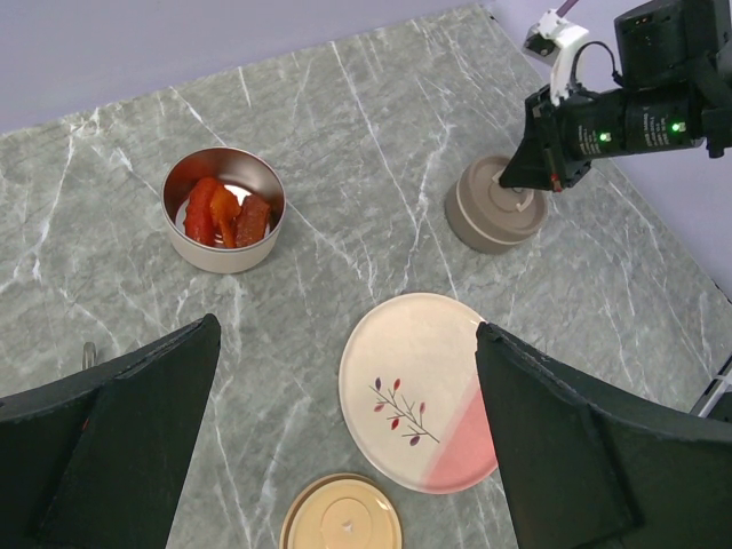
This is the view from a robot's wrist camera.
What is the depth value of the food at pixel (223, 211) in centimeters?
45.0 cm from the camera.
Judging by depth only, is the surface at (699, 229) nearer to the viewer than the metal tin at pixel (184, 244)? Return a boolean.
False
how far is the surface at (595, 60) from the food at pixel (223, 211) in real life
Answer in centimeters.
Looks like 66.7 cm.
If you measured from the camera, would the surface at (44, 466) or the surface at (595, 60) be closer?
The surface at (44, 466), it seems.
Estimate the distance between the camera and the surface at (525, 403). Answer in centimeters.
Approximately 10.4 cm.
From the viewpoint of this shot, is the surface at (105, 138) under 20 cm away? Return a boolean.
False
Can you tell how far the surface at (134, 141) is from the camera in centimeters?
The depth is 48.9 cm.
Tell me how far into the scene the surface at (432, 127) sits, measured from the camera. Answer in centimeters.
Around 63.7 cm.
